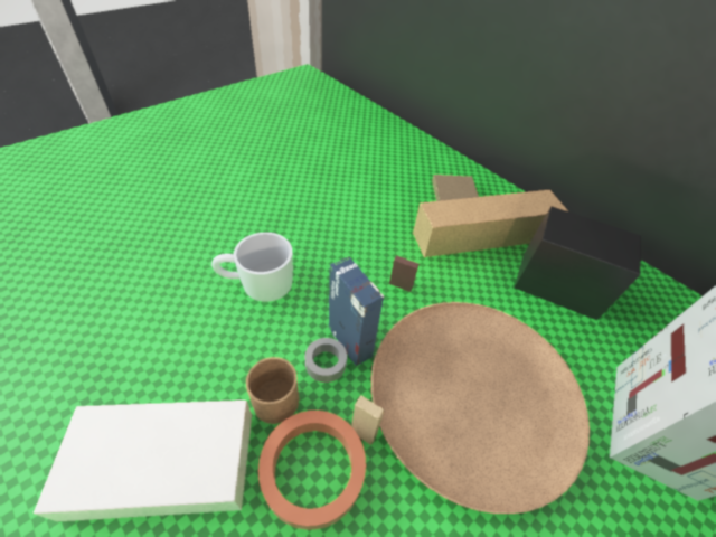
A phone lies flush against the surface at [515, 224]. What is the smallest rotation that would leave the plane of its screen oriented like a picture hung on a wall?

1 degree

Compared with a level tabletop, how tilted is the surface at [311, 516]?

0 degrees

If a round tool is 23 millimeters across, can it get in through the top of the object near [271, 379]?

yes

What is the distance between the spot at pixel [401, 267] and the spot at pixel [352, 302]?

144 millimeters

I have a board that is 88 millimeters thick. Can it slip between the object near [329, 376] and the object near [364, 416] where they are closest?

no

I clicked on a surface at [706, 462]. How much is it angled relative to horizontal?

90 degrees

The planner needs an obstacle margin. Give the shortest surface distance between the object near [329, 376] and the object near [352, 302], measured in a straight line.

4 millimeters

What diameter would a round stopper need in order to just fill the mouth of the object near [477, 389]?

236 millimeters

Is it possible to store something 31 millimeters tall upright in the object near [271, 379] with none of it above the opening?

yes

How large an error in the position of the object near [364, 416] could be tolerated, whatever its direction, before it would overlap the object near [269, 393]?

64 millimeters

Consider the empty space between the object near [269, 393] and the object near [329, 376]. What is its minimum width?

21 millimeters

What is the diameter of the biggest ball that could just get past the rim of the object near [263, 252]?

67 millimeters

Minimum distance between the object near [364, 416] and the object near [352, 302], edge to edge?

67 millimeters

